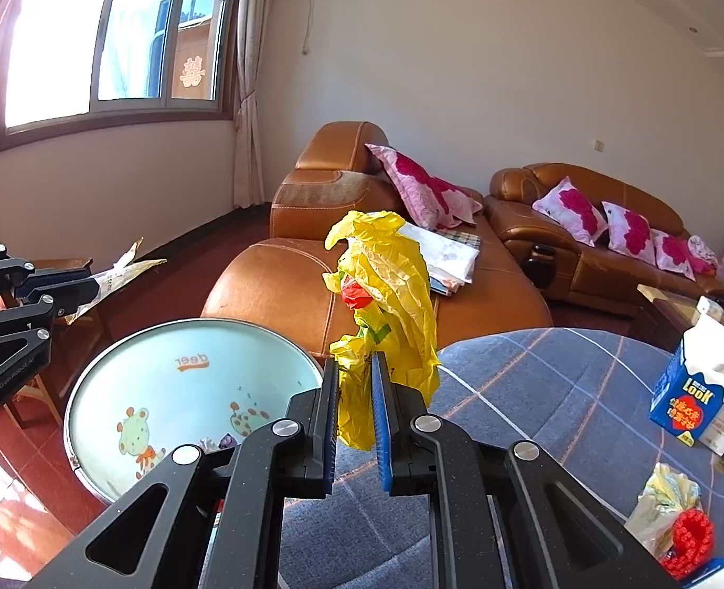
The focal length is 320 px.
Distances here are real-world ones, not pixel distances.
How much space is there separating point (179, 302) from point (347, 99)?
6.339 ft

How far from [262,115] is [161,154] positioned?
3.709 ft

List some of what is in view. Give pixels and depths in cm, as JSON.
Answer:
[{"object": "crumpled yellow plastic bag", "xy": [390, 274], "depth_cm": 13.4}, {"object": "bin", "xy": [270, 348], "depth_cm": 30.2}, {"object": "blue checked cloth", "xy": [564, 412], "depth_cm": 21.8}]

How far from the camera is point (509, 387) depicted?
24.1 centimetres

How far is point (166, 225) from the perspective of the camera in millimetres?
1700

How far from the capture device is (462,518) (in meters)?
0.05

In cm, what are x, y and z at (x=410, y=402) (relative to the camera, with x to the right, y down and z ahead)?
(1.4, 3.2, 9.1)

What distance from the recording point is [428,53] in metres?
1.95

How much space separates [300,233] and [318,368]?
3.127 ft

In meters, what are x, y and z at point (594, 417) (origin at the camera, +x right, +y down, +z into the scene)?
(0.201, 0.107, 0.212)

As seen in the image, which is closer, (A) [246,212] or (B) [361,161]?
(B) [361,161]

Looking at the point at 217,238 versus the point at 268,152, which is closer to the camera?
the point at 217,238

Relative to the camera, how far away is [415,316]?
131 mm

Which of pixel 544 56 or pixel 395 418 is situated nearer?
pixel 395 418

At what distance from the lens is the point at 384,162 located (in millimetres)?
1349

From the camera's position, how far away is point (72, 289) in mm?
133

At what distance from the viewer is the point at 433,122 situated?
2204 millimetres

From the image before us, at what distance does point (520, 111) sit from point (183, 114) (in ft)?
7.95
